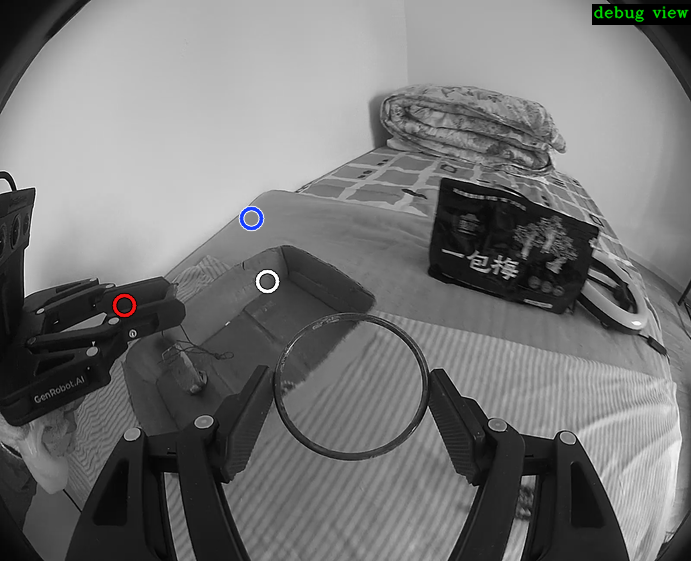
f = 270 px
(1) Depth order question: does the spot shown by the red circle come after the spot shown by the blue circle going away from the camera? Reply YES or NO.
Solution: NO
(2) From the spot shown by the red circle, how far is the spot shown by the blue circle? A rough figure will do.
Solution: They're about 43 cm apart.
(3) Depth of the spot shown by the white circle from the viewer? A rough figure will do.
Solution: 35 cm from the camera.
